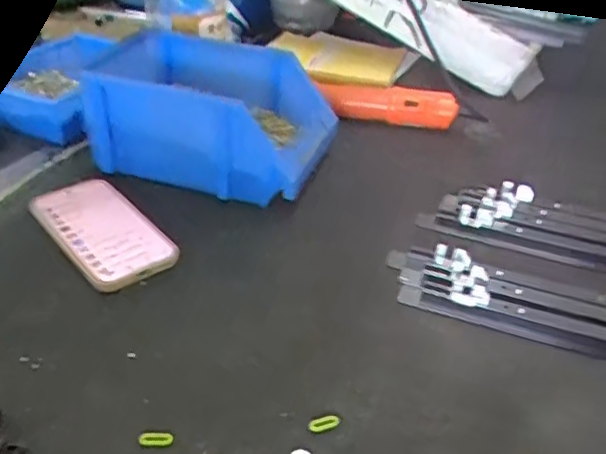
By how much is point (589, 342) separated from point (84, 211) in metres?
0.45

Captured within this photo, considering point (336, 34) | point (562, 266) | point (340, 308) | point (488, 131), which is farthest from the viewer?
point (336, 34)

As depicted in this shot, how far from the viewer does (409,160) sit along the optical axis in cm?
68.3

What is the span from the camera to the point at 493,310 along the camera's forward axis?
0.48m

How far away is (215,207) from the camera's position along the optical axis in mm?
594

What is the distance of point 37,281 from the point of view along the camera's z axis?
51.0 centimetres

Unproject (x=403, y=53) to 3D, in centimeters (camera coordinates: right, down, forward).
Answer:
(14.2, -24.6, 85.4)

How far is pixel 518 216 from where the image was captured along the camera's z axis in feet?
1.94

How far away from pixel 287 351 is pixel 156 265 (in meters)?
0.14

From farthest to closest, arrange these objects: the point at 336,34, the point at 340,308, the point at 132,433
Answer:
the point at 336,34 > the point at 340,308 > the point at 132,433

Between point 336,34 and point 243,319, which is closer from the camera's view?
point 243,319

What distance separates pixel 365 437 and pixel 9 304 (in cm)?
30.4

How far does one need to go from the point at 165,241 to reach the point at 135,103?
0.15m

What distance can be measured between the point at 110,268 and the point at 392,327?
0.24 m

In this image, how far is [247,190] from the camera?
59.2cm

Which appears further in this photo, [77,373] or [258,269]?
[258,269]

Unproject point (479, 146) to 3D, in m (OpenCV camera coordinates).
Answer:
(0.226, -0.103, 0.772)

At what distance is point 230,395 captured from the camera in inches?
16.56

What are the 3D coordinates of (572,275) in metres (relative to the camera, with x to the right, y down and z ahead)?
(0.238, 0.043, 0.533)

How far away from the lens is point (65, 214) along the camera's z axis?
563 millimetres

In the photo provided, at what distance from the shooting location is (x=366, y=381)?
43.3cm

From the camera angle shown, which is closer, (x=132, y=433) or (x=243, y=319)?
(x=132, y=433)

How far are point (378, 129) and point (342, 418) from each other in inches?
16.13
